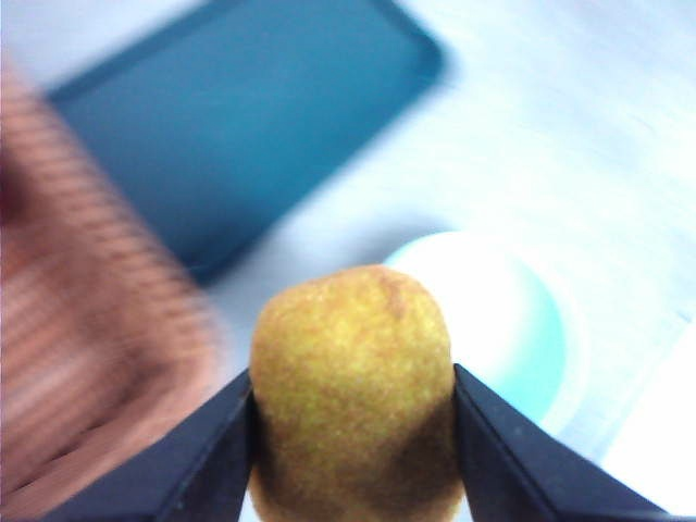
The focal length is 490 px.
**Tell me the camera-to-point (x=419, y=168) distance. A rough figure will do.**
353 mm

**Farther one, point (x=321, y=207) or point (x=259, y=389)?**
point (x=321, y=207)

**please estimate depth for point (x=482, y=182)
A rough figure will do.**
359 mm

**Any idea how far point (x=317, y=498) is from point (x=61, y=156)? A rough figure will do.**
228 mm

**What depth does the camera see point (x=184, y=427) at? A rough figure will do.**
91 mm

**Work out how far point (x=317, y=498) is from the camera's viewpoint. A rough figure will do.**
96 mm

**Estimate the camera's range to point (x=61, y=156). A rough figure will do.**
248 mm

